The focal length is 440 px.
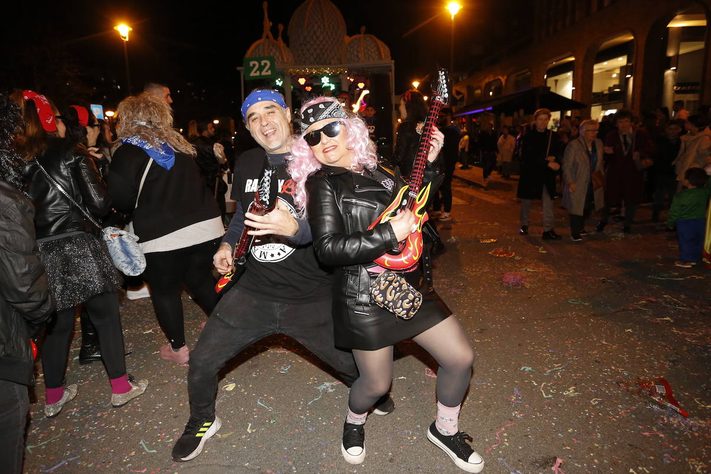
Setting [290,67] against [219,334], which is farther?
[290,67]

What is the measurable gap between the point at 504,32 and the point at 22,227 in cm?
3508

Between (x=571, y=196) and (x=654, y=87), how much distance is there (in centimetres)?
1329

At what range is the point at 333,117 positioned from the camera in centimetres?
220

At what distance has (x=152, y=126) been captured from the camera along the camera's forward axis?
3.16 m

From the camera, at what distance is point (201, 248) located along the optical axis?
332cm

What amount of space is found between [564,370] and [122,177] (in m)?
3.57

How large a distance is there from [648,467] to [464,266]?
377 centimetres

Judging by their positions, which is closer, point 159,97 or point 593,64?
point 159,97

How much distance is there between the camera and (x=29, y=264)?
5.79 ft

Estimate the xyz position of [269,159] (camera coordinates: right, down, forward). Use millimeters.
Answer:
(-528, -479, 2703)

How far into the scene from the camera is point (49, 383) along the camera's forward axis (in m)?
3.05

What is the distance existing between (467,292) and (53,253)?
13.4 ft

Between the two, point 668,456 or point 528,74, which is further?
point 528,74

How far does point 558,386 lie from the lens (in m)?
3.28

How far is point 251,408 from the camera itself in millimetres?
3162

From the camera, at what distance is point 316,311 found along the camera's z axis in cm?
261

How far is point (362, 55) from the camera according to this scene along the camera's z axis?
10153mm

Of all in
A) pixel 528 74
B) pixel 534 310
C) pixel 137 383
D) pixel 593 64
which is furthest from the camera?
pixel 528 74

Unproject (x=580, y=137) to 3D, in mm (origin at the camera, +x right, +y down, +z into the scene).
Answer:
(3511, -1560, 7011)

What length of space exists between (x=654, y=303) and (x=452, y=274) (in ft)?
7.10

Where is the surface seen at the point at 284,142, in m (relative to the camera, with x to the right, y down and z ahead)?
(-0.44, -0.59, 2.74)

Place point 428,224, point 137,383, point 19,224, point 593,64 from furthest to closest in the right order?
point 593,64 > point 137,383 > point 428,224 > point 19,224
